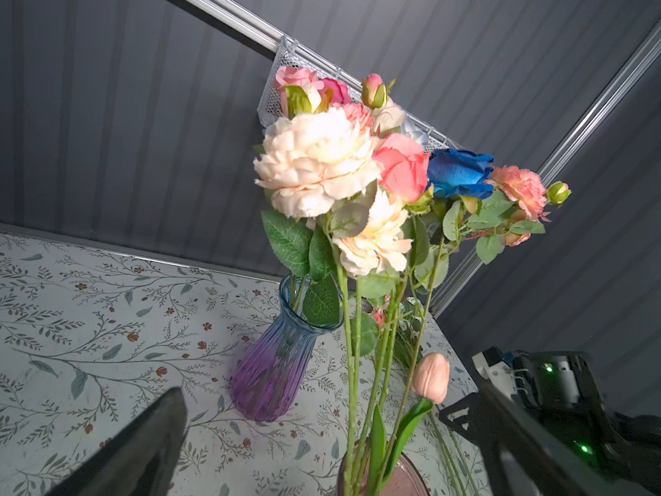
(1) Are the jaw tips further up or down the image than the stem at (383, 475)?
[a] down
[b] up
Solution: b
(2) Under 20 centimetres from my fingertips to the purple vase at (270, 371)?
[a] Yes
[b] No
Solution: b
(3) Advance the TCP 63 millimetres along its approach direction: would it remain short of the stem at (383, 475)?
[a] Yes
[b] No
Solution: a
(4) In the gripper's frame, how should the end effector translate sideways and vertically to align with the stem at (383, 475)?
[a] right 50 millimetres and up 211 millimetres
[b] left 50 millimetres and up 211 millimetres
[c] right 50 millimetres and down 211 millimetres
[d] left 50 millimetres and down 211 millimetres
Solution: c
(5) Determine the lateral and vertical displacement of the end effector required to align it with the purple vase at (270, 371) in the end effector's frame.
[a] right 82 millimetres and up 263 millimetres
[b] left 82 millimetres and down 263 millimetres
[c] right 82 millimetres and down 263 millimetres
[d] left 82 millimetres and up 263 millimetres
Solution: b
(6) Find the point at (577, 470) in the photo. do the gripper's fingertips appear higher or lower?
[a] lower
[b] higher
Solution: b
